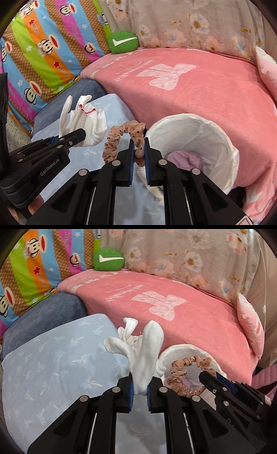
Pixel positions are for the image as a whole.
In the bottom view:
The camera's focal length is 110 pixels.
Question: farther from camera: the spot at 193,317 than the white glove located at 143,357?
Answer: Yes.

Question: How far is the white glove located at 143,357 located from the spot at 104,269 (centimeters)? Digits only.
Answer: 116

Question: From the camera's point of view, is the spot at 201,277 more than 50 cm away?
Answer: Yes.

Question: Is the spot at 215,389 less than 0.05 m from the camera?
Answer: No.

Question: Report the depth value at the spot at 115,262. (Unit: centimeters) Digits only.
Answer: 86

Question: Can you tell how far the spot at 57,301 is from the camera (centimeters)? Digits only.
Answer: 55

